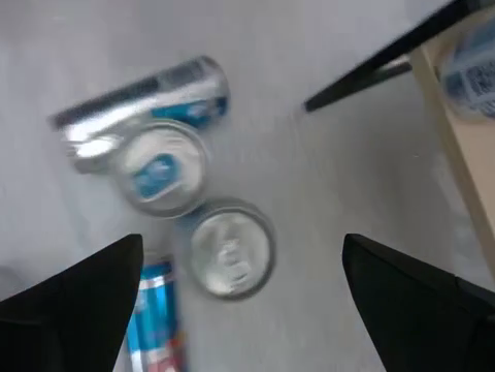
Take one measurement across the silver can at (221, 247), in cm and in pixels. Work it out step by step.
Physical size ≈ 4.7 cm
Opposite edges: (189, 242), (273, 256)
Size in the image = √((273 - 189)² + (256 - 242)²) = 85 px
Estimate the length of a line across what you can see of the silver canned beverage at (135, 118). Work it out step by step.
Physical size ≈ 12.7 cm
Opposite edges: (68, 146), (226, 81)
Size in the image = √((226 - 68)² + (146 - 81)²) = 171 px
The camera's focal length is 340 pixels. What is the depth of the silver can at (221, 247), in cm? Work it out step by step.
Distance from the camera = focal length · physical size / size in the image = 340 · 4.7 / 85 = 18.8 cm
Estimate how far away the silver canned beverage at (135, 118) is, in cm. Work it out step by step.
Distance from the camera = focal length · physical size / size in the image = 340 · 12.7 / 171 = 25.3 cm
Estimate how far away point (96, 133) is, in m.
0.243
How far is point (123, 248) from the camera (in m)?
0.093
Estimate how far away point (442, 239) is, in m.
0.334
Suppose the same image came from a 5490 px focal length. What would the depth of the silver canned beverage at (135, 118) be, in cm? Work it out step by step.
Distance from the camera = focal length · physical size / size in the image = 5490 · 12.7 / 171 = 407.7 cm
